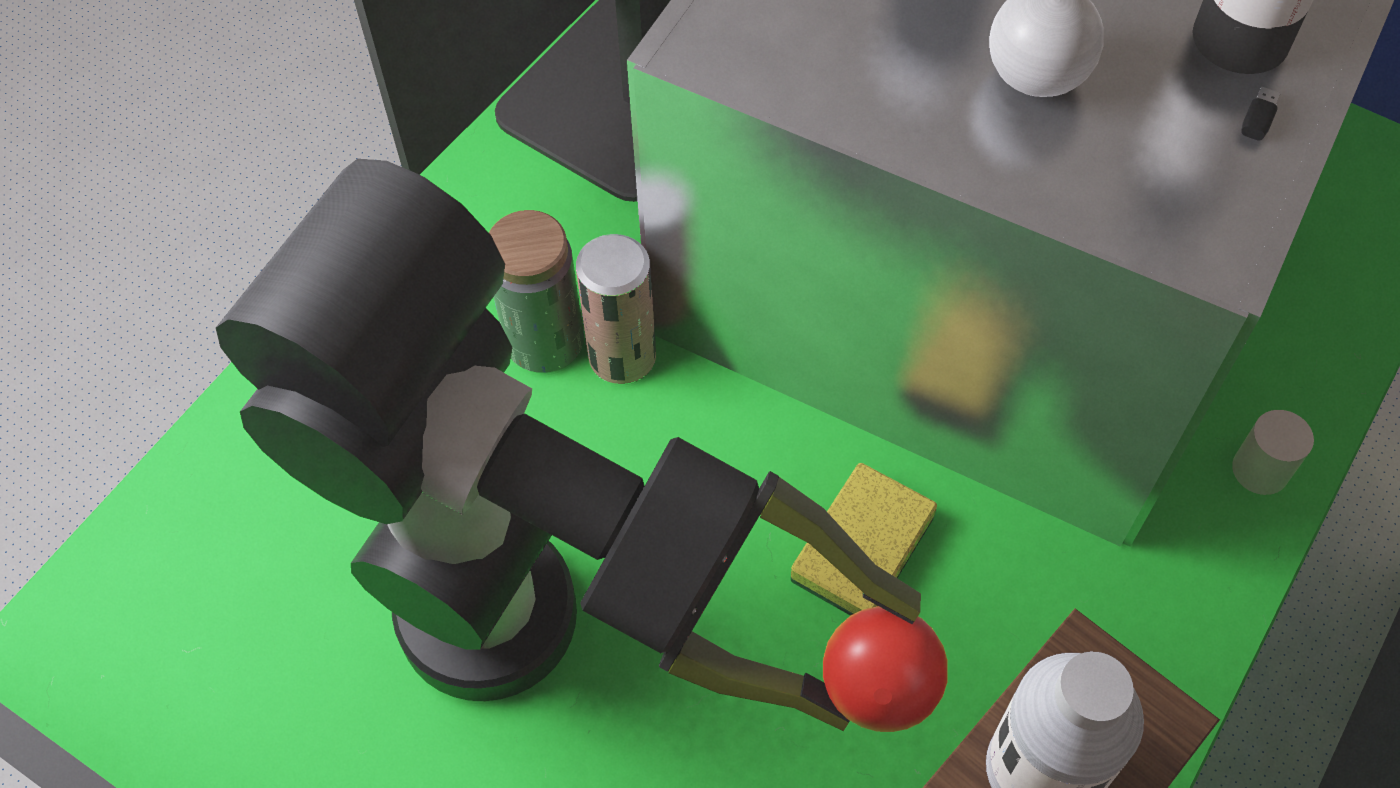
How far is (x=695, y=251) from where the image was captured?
109.0 cm

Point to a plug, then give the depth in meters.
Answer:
(1260, 114), 0.916 meters

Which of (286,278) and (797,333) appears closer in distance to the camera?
(286,278)

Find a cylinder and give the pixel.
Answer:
[1272,452]

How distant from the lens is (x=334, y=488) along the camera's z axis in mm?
797

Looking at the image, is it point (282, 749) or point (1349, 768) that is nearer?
point (282, 749)

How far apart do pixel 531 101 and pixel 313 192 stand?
84.8cm

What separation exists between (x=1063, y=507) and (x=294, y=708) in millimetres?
568

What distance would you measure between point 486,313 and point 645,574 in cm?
15.7

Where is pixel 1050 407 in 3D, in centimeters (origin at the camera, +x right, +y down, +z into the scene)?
(23.4, 0.9, 102.6)

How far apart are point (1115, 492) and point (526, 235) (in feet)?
1.490

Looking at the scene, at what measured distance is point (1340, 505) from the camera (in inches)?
72.41

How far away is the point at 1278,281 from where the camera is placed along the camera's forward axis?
48.88 inches

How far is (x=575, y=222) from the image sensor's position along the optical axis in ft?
4.195

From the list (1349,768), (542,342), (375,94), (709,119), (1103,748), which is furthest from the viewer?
(375,94)

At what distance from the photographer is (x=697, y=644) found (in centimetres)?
82.0

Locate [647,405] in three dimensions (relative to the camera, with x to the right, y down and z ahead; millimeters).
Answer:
(-41, 9, 1191)

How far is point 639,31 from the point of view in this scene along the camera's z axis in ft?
4.060

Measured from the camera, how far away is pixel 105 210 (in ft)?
6.816
